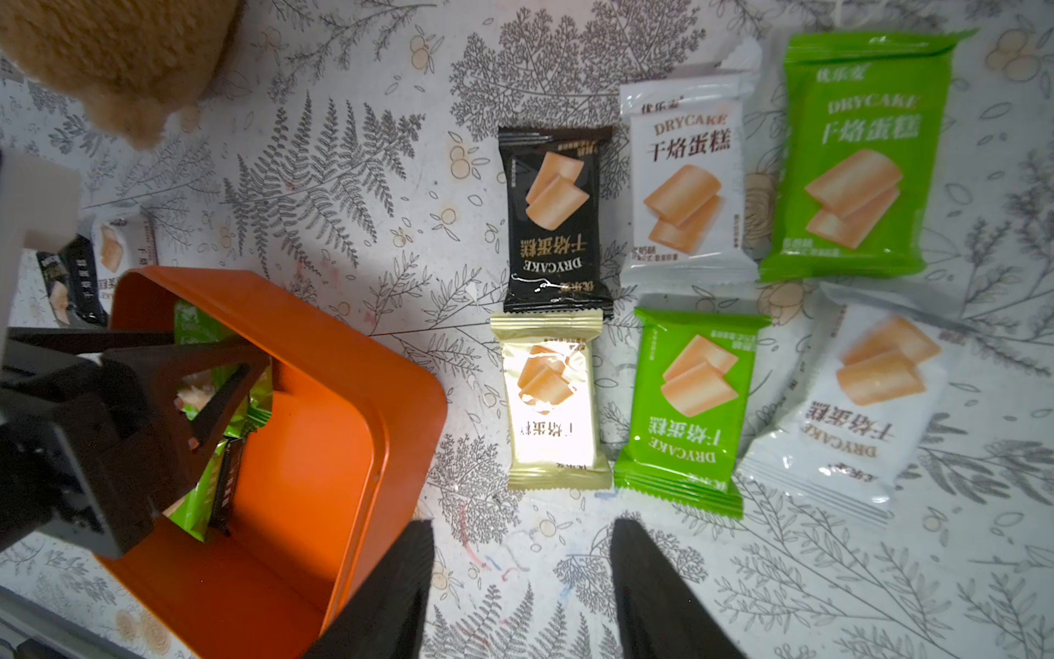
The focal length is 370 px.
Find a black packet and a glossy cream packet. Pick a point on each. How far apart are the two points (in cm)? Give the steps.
Black packet: at (554, 257), depth ≈ 17.0 cm
Glossy cream packet: at (547, 351), depth ≈ 17.1 cm
Gap in the image plane ≈ 4.0 cm
Depth gap = 17.1 - 17.0 = 0.1 cm
Straight-line distance = √(gap in the image plane² + depth gap²) = √(4.0² + 0.1²) = 4.0 cm
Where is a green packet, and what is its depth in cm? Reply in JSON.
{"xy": [865, 81], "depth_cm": 13.1}
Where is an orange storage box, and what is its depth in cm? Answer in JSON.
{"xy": [247, 593], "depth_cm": 24.5}
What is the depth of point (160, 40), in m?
0.190
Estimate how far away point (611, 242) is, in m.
0.177
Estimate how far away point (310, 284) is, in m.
0.235
